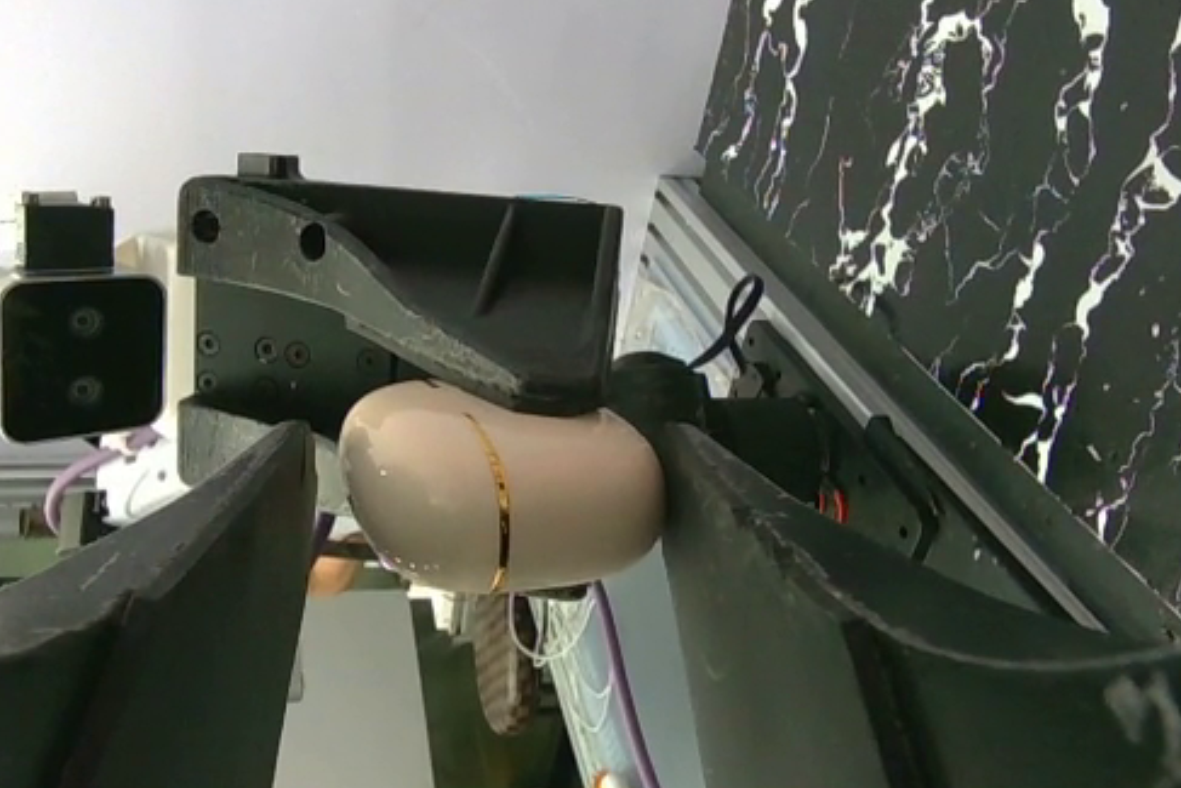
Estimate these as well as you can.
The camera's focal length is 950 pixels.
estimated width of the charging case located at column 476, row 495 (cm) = 2.5
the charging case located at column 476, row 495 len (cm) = 4.6
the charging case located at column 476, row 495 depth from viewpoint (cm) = 12.4
